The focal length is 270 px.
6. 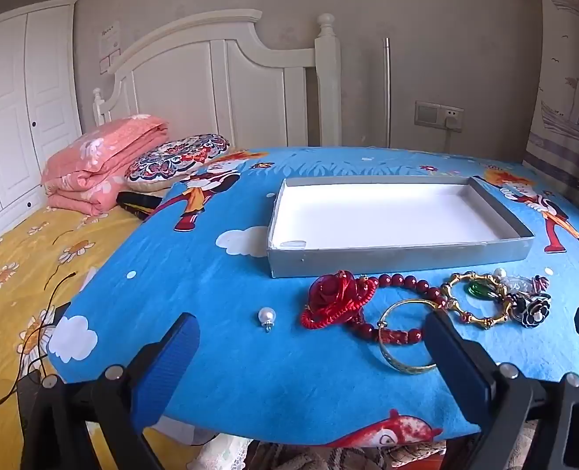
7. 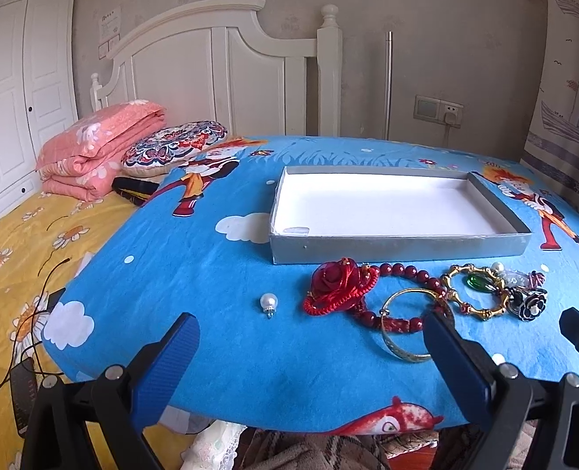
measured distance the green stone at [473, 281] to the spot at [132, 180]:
88.7 centimetres
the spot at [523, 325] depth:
16.2 centimetres
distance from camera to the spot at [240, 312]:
20.9 centimetres
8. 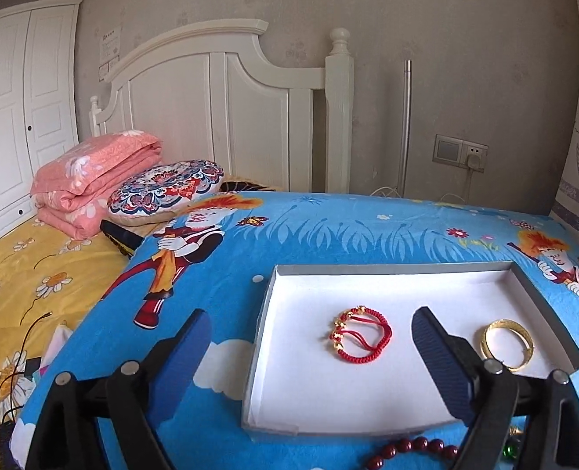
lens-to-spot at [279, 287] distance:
27.1 centimetres
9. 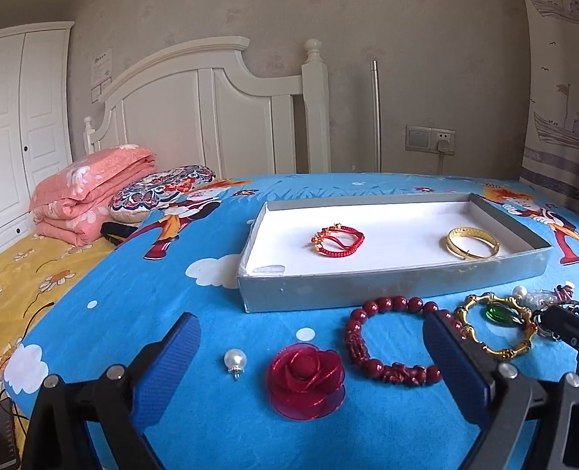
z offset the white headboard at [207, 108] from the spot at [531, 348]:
86.0 centimetres
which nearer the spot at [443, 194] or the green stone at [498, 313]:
the green stone at [498, 313]
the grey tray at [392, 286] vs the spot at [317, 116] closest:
the grey tray at [392, 286]
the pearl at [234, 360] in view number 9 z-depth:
14.8 centimetres
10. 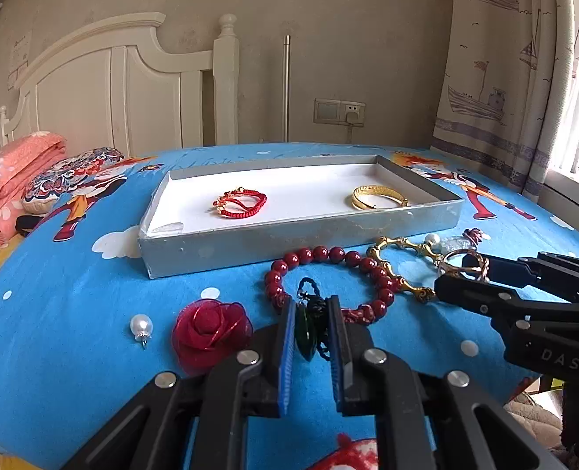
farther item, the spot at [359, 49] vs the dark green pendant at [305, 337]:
the spot at [359, 49]
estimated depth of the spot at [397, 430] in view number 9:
10.1 centimetres
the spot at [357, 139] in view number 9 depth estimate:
88.0 centimetres
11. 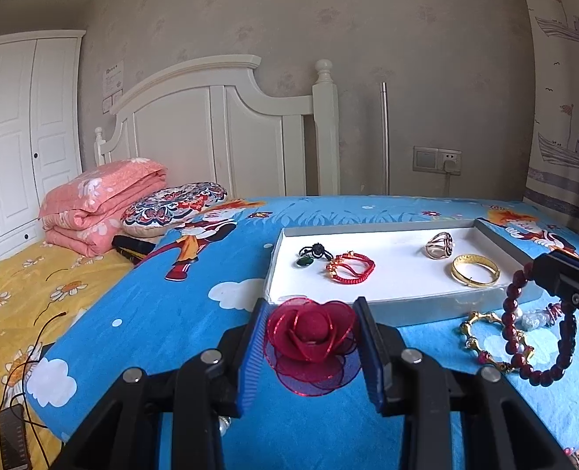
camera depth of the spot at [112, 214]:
92.5 centimetres
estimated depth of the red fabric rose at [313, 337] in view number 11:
10.1 centimetres
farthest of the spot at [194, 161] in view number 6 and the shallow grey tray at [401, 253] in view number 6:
the spot at [194, 161] in view number 6
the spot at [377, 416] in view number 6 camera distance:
13.4 centimetres
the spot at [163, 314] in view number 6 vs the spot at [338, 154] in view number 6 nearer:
the spot at [163, 314] in view number 6
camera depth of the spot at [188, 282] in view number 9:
24.4 centimetres
